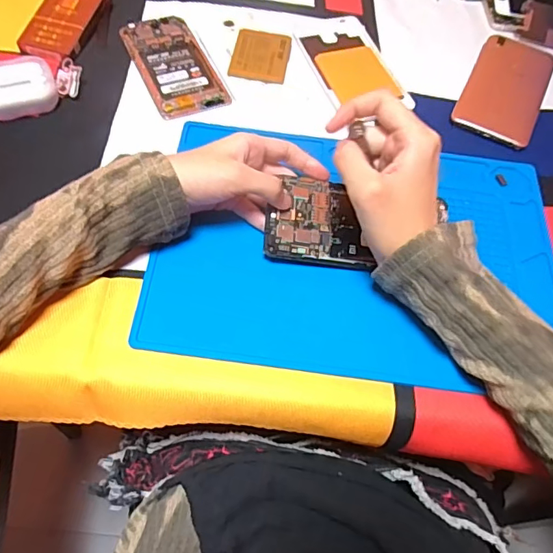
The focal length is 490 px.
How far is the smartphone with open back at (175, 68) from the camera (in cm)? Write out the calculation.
Endpoints: (150, 20), (199, 113)
True size ≈ 10.4 cm
Apparent size = √((199 − 150)² + (113 − 20)²) = 105 px
Depth = focal length × true size ÷ apparent size = 490 × 10.4 ÷ 105 = 48.5 cm
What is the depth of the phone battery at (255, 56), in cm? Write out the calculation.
Endpoints: (231, 52), (288, 63)
True size ≈ 5.8 cm
Apparent size = √((288 − 231)² + (63 − 52)²) = 58 px
Depth = focal length × true size ÷ apparent size = 490 × 5.8 ÷ 58 = 49.0 cm
